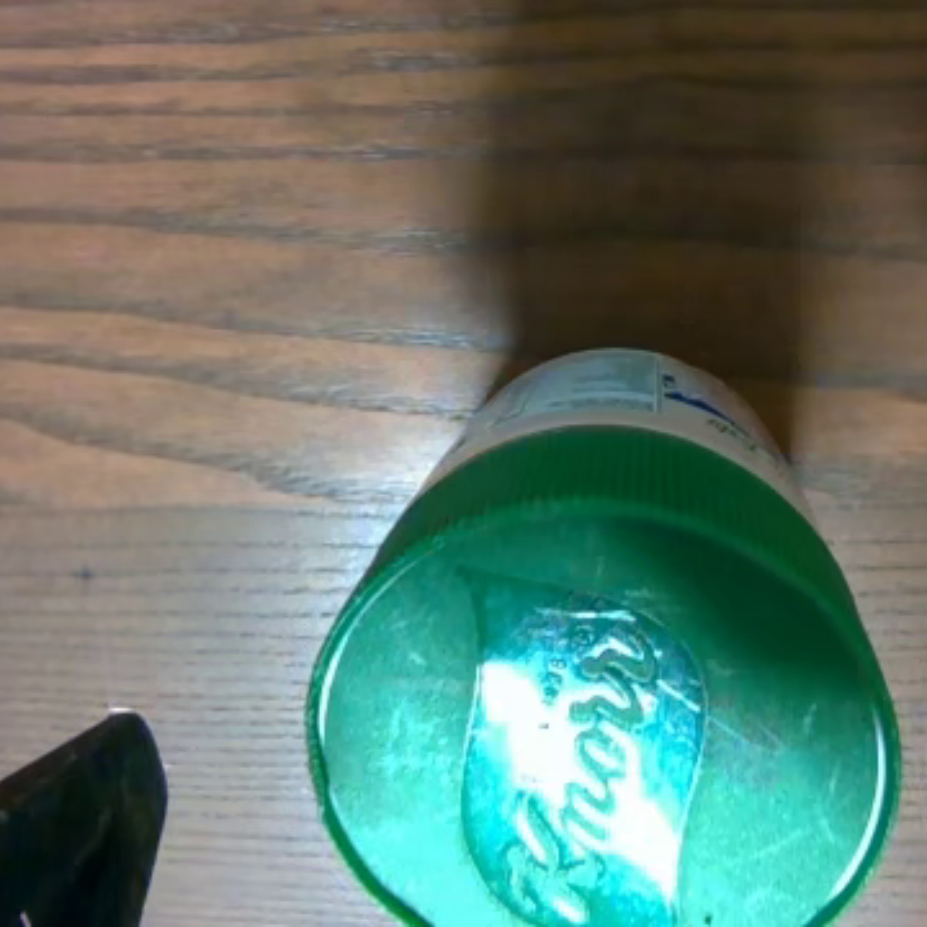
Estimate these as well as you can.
Gripper-to-green lid seen at (606, 755) alignment offset, please. I need it in meters. -> Approximately 0.005m right and 0.004m up.
Distance of the green lid seen at (606, 755) from the lens? I need it in meters. -> Around 0.090m.
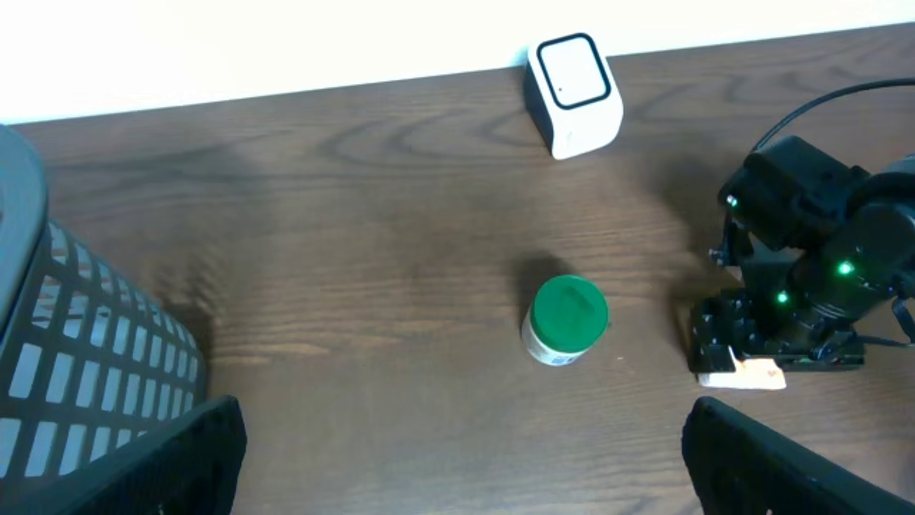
Distance of the basket seen at (103, 374) from the lens? I need it in meters. -> Around 0.288m.
